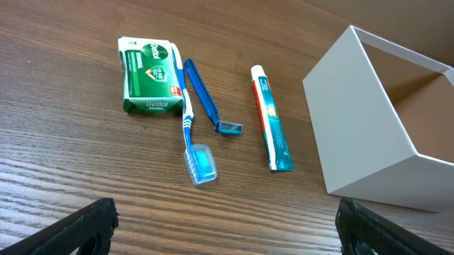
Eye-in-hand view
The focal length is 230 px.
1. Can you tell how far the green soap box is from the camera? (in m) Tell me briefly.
0.217 m, roughly.
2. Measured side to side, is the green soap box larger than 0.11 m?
no
